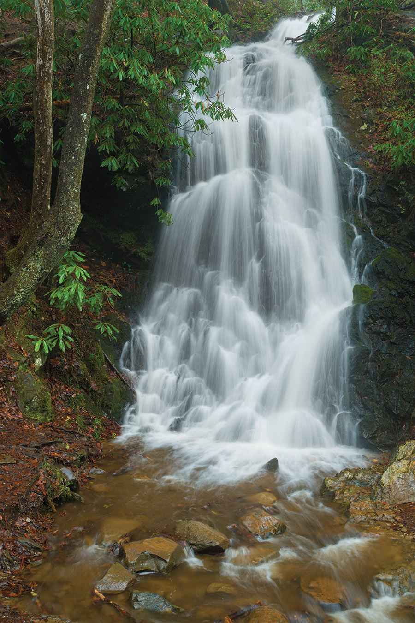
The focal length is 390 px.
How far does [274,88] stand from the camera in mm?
13305

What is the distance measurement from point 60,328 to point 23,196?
4911 mm

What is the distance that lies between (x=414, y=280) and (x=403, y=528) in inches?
212

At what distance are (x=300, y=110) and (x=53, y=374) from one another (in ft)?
35.8

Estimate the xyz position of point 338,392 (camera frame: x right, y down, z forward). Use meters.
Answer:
(2.47, 1.52, 7.44)

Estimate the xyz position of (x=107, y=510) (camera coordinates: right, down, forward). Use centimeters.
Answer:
(-114, 226, 447)

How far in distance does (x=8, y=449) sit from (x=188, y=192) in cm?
806

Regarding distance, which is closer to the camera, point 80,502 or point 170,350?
point 80,502

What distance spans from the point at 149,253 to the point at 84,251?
1651mm

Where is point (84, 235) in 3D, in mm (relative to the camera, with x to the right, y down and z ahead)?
(-3195, -1977, 10195)

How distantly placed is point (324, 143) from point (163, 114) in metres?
5.40

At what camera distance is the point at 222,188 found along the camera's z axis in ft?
35.0

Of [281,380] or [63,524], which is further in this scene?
[281,380]

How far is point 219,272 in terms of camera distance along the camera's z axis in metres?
9.98

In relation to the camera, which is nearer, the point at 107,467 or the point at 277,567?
the point at 277,567

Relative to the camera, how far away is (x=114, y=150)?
805cm

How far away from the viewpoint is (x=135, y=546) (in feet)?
12.1

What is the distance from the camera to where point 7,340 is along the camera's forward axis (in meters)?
5.89

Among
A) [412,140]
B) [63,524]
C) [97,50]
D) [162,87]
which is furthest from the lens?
[412,140]

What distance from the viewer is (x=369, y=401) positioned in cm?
725

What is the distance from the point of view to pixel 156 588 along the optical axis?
329 cm

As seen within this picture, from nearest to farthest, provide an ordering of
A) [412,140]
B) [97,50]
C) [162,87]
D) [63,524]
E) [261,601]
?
[261,601]
[63,524]
[97,50]
[162,87]
[412,140]

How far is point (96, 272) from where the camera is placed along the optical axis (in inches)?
377
